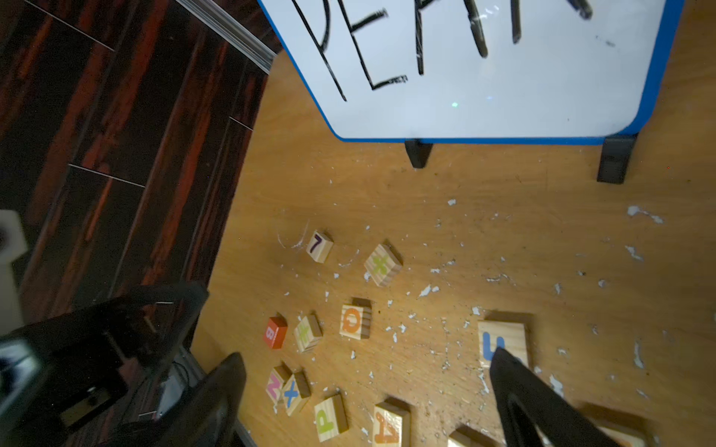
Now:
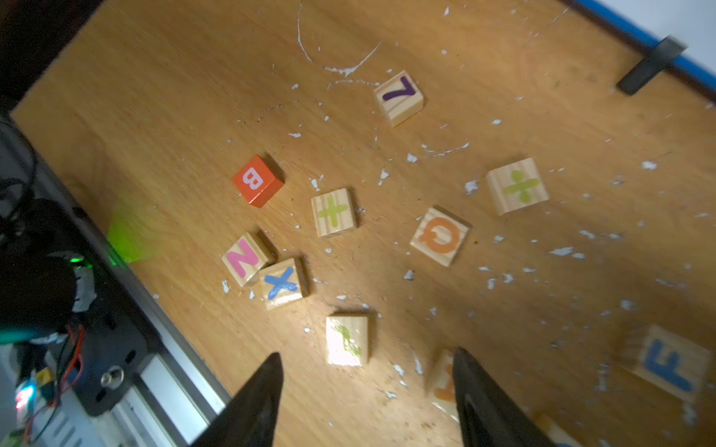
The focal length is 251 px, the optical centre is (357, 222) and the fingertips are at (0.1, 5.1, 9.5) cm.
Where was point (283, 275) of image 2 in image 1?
[291, 387]
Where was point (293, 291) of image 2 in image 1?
[297, 396]
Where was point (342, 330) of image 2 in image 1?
[321, 413]
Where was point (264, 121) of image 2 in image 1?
[273, 293]
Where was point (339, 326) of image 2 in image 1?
[320, 410]
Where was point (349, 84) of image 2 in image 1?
[301, 250]
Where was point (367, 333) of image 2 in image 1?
[335, 409]
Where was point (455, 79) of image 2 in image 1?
[343, 215]
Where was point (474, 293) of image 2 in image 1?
[388, 350]
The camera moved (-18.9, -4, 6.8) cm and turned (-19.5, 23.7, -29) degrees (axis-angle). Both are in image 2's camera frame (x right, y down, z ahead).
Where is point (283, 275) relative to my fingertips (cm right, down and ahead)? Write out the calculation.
In image 1: (291, 387)
Lens distortion: small
Without the rotation = (291, 387) rotated by (19.5, -23.7, 29) degrees = (114, 230)
Disparity in x = 114 − 283 = -169 px
Pixels from centre = 114 − 357 = -243 px
Depth = (focal length × move right − pixels from centre × move ahead) ÷ disparity = (251 × (-18.9) − (-243) × 6.8) ÷ (-169) = (-4743.9 − (-1652.4)) ÷ (-169) = -3091.5 ÷ (-169) = 18.3 cm
Right of the camera ≈ -5.4 cm
Down from the camera ≈ 3.6 cm
Offset = (right, down, depth) − fingertips = (-5.4, 3.6, 18.3) − (0.1, 5.1, 9.5) = (-5.5, -1.5, 8.8) cm
Between the fingers? no
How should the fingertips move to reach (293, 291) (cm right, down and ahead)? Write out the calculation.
In image 1: (297, 396)
Lens distortion: small
Without the rotation = (297, 396) rotated by (19.5, -23.7, 29) degrees = (119, 240)
Disparity in x = 119 − 293 = -174 px
Pixels from centre = 119 − 357 = -238 px
Depth = (focal length × move right − pixels from centre × move ahead) ÷ disparity = (251 × (-18.9) − (-238) × 6.8) ÷ (-174) = (-4743.9 − (-1618.4)) ÷ (-174) = -3125.5 ÷ (-174) = 18.0 cm
Right of the camera ≈ -4.6 cm
Down from the camera ≈ 4.6 cm
Offset = (right, down, depth) − fingertips = (-4.6, 4.6, 18.0) − (0.1, 5.1, 9.5) = (-4.7, -0.5, 8.5) cm
Between the fingers? no
